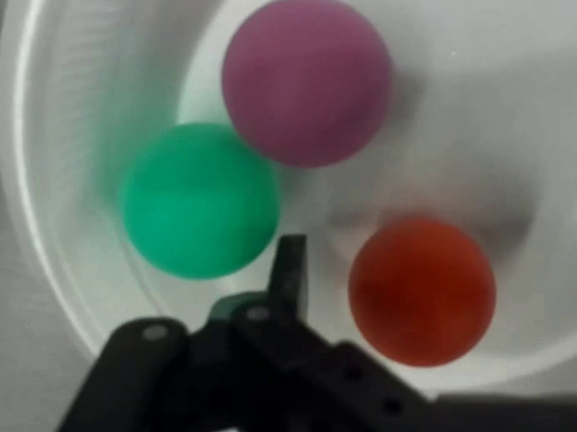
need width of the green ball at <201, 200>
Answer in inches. roughly 1.6 inches
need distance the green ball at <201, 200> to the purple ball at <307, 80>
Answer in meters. roughly 0.039 meters
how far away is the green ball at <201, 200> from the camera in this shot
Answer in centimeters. roughly 14.8 centimeters
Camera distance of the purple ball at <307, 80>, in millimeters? roughly 138 millimeters
